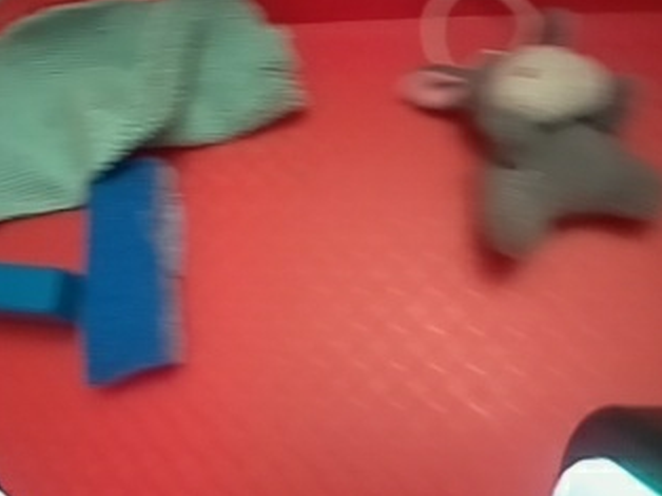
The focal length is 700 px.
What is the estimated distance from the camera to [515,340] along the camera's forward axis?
8.78 inches

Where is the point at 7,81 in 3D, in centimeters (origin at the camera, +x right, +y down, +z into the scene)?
(-12.2, -6.3, 25.0)

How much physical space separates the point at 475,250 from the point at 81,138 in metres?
0.139

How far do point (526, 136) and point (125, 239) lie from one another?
12.7 cm

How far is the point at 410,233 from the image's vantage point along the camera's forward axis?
23.4 cm

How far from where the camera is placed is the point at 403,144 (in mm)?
242

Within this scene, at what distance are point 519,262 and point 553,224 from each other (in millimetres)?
17

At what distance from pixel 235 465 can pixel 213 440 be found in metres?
0.010

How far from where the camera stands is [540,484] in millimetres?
212

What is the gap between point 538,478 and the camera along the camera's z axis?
0.213 meters

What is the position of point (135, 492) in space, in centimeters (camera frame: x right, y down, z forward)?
(-6.2, 7.9, 21.8)

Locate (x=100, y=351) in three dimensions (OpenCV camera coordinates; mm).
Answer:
(-73, 33, 215)

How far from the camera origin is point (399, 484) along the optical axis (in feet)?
0.704

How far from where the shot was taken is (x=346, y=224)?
0.774ft

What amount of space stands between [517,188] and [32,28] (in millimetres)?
183

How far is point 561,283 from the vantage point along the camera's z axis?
8.91 inches

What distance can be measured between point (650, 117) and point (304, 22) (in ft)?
0.405

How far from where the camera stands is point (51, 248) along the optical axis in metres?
0.242
